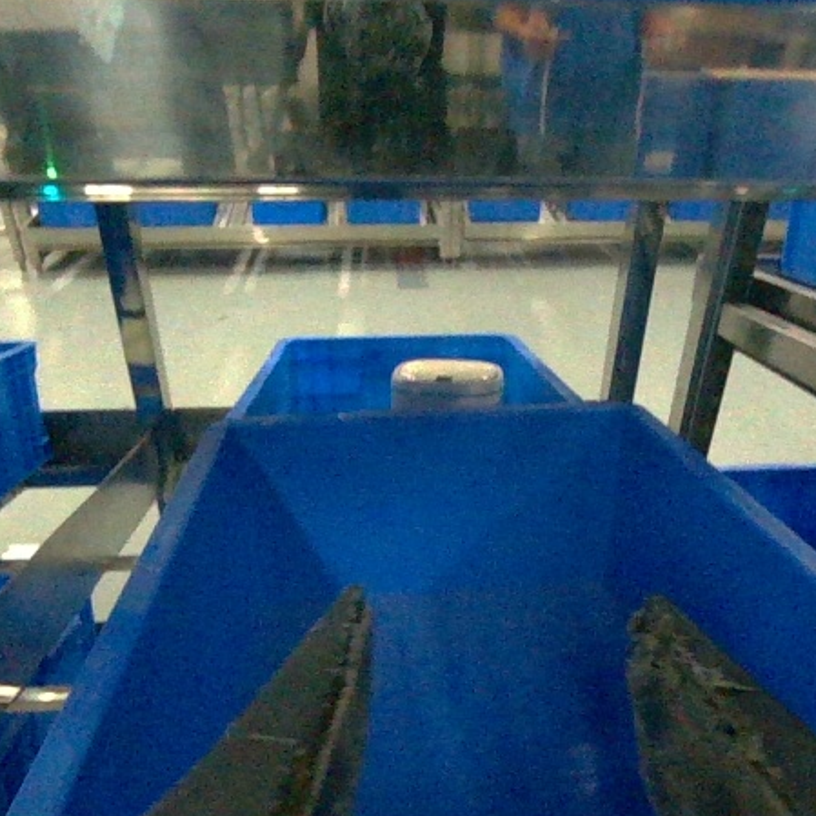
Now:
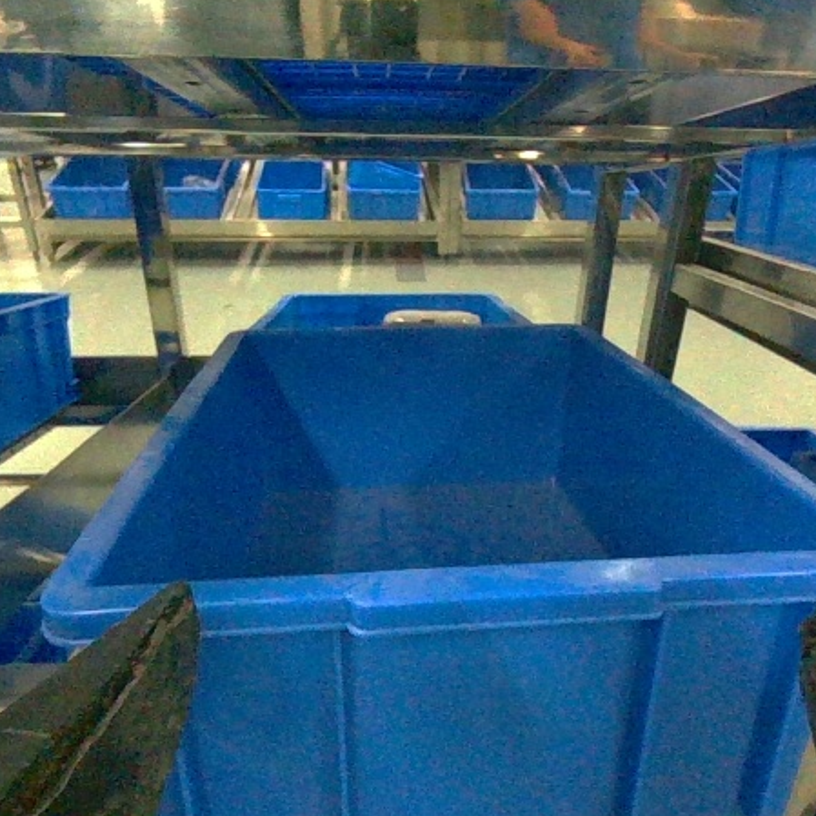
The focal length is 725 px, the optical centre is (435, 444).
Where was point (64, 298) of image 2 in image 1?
[30, 348]
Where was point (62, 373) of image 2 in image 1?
[29, 434]
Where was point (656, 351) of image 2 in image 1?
[696, 398]
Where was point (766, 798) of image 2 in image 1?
out of view
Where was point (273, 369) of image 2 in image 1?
[263, 466]
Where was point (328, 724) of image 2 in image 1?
out of view
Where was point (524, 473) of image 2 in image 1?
[563, 574]
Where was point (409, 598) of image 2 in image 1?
out of view
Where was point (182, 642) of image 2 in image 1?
on the gripper
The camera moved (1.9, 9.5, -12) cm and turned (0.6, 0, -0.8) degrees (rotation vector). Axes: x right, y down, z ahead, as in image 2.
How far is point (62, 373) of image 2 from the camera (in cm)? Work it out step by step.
In image 1: (29, 434)
Lens distortion: small
Without the rotation = (29, 434) rotated by (-0.6, 0, 0.8) degrees = (29, 436)
Parallax in y = 436 - 373 = 63 px
Pixels from centre = 436 - 444 = -8 px
Depth = (focal length * move down - pixels from centre * move ahead) / parallax = (725 * 9.5 - (-8) * (-12)) / 63 = (6887.5 - 96) / 63 = 6791.5 / 63 = 107.8 cm
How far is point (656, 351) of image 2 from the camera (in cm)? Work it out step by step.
In image 1: (696, 398)
Lens distortion: small
Without the rotation = (696, 398) rotated by (-0.6, 0, 0.8) degrees = (696, 409)
Parallax in y = 409 - 351 = 58 px
Pixels from centre = 409 - 444 = -35 px
Depth = (focal length * move down - pixels from centre * move ahead) / parallax = (725 * 9.5 - (-35) * (-12)) / 58 = (6887.5 - 420) / 58 = 6467.5 / 58 = 111.5 cm
